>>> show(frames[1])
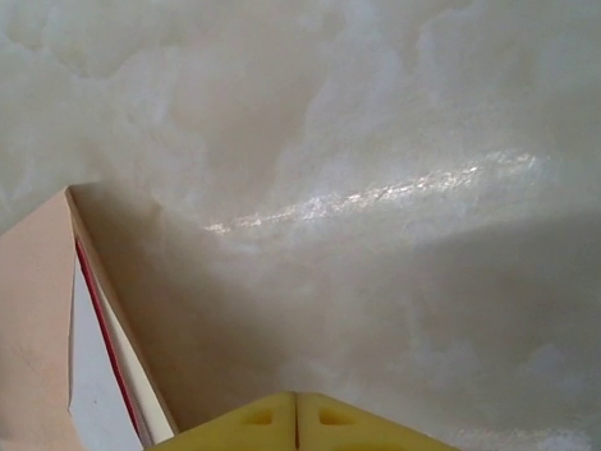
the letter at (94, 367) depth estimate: 18.0 cm.
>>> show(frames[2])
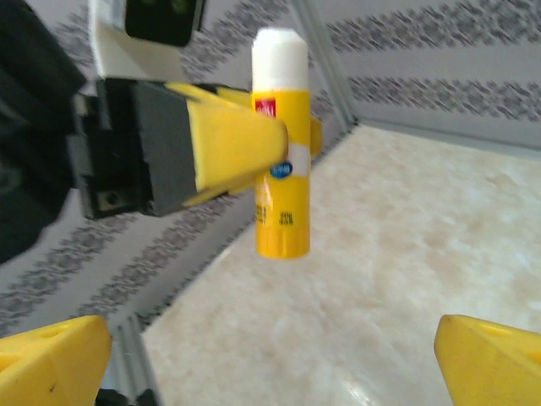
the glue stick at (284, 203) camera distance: 14.0 cm.
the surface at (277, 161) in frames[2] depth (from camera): 13.2 cm.
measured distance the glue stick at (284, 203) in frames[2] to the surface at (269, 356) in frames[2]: 45.1 cm.
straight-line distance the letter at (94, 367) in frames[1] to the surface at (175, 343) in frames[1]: 4.0 cm.
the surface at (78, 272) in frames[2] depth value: 67.4 cm.
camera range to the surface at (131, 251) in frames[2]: 71.8 cm.
